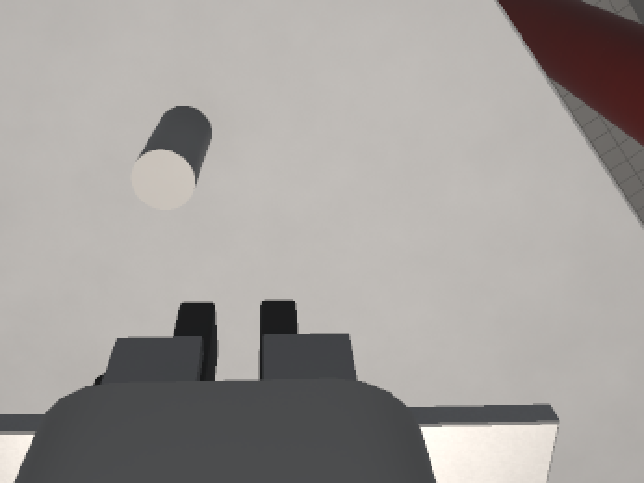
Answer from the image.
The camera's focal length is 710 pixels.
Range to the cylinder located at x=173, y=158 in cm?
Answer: 38.0
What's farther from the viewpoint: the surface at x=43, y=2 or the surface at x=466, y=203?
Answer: surface at x=466, y=203
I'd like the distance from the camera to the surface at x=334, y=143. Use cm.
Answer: 47.2
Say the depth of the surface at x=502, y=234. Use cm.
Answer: 50.6
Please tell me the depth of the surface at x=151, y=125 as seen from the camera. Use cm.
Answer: 46.1
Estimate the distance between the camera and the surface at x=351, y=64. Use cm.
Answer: 44.9
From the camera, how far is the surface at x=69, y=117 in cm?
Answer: 45.7
